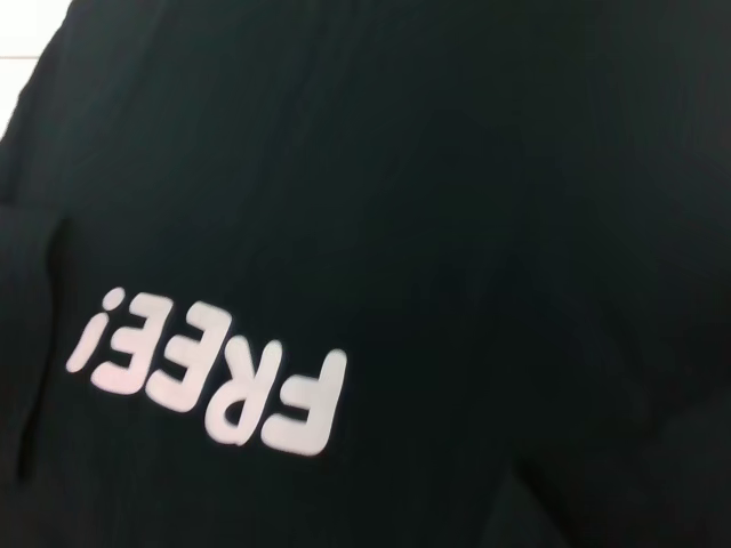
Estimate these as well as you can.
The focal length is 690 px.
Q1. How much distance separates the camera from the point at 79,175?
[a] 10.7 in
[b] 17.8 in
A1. [b] 17.8 in

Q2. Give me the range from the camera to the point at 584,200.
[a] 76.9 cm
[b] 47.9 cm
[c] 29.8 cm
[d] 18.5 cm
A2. [c] 29.8 cm

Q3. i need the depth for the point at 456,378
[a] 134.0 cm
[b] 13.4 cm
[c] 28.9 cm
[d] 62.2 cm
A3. [c] 28.9 cm

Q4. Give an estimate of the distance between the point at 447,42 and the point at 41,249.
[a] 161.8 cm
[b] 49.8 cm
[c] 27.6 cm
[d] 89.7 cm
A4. [c] 27.6 cm

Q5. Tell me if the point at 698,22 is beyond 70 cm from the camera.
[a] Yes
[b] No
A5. [b] No

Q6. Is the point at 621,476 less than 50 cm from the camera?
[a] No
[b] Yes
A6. [b] Yes

